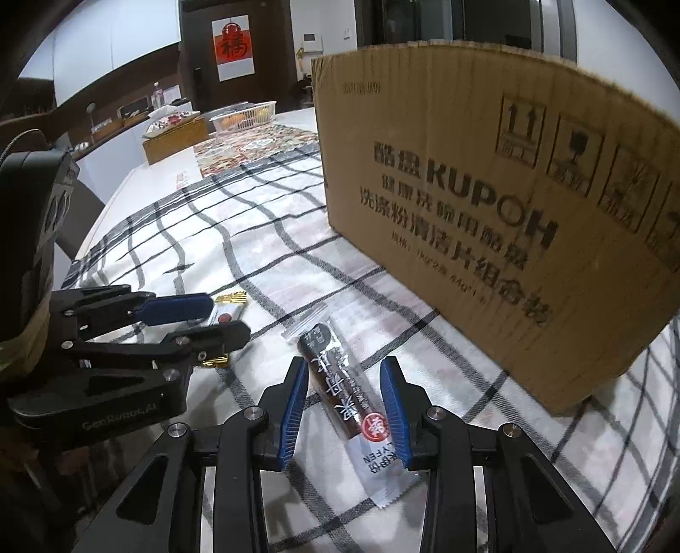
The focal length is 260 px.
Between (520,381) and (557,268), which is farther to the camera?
(520,381)

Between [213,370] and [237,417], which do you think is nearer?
[237,417]

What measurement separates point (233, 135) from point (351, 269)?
796mm

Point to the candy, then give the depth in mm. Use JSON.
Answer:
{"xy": [232, 300], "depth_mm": 174}

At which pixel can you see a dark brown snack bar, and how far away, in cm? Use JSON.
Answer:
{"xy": [340, 383], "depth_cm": 12.0}

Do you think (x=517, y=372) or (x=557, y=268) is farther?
(x=517, y=372)

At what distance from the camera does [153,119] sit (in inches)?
23.38

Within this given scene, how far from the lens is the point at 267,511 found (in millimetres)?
88

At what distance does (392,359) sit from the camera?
0.12 metres

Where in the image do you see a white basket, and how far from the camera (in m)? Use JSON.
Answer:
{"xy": [245, 117], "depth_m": 0.736}

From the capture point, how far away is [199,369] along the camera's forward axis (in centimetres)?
14.3

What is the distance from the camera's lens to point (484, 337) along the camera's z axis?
0.13 metres

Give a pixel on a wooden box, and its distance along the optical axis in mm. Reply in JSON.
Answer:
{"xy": [174, 136], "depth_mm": 665}

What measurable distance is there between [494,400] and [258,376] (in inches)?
5.28

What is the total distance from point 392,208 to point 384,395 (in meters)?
0.10

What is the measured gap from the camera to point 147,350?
0.287ft

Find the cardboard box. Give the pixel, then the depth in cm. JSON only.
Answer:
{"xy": [489, 192], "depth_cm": 8.8}

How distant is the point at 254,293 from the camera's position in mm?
185

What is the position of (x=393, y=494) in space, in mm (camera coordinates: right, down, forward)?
(22, 90, 90)

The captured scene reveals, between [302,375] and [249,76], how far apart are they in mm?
2597

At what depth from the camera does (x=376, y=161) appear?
134 mm

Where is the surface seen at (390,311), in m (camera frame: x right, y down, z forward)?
(0.030, 0.012, 0.167)
